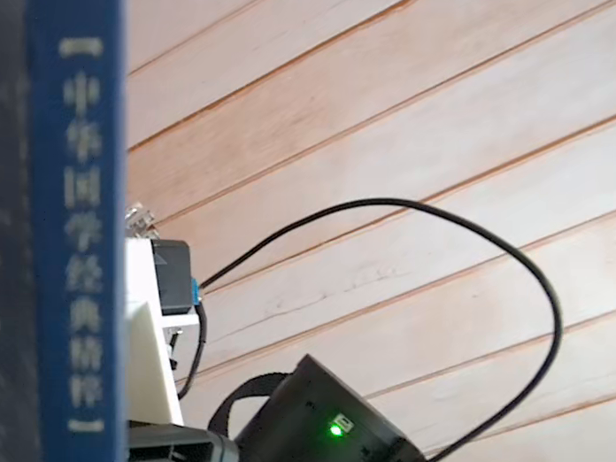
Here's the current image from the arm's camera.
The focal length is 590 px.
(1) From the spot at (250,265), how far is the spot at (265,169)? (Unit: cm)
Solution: 7.9
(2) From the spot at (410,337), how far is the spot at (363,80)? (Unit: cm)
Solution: 20.9
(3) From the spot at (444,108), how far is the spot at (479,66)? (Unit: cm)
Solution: 3.4
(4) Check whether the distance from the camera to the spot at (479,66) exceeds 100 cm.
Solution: No
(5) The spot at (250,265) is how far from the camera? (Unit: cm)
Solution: 56.0
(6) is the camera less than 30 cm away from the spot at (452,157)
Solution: No
